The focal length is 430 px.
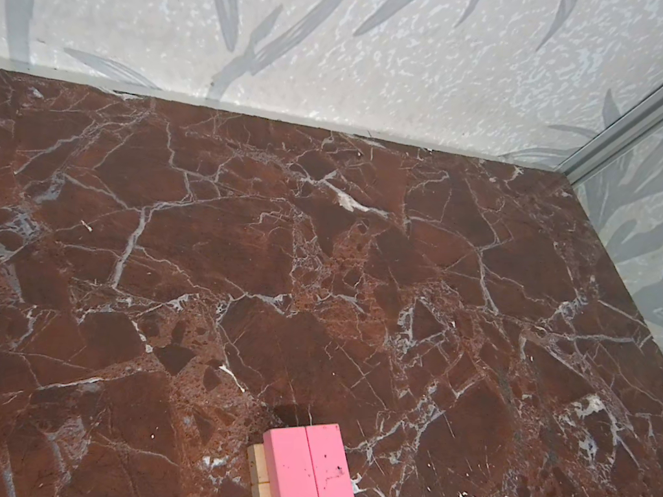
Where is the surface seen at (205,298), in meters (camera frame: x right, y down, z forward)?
(-0.109, 0.040, 0.357)

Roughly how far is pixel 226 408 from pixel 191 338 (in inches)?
2.32

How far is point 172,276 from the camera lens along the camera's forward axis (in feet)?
1.15

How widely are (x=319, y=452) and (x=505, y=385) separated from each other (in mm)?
256

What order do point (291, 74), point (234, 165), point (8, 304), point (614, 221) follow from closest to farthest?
point (8, 304)
point (234, 165)
point (291, 74)
point (614, 221)

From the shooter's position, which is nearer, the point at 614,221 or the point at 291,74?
the point at 291,74

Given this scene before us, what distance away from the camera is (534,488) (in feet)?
1.43

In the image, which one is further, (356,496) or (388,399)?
(388,399)

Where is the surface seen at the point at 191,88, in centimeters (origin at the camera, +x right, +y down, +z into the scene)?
(-16.2, -16.8, 49.3)

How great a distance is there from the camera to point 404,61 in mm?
568

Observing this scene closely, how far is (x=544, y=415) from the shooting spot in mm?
494

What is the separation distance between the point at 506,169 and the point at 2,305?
0.67 m

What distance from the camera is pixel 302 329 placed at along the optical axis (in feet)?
1.29

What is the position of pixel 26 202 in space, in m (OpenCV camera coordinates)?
(-0.247, -0.037, 0.313)

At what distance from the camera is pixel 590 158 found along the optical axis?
80.7 centimetres

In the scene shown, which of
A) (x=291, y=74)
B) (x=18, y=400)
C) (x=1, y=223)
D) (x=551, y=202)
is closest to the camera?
(x=18, y=400)

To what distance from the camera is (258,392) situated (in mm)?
339

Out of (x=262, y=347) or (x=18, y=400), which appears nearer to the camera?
(x=18, y=400)

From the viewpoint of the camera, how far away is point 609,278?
2.303 ft

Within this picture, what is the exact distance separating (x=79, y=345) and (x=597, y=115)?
0.77 m

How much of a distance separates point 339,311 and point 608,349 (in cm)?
37.7

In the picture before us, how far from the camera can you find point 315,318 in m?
0.41

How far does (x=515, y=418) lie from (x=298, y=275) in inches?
10.03
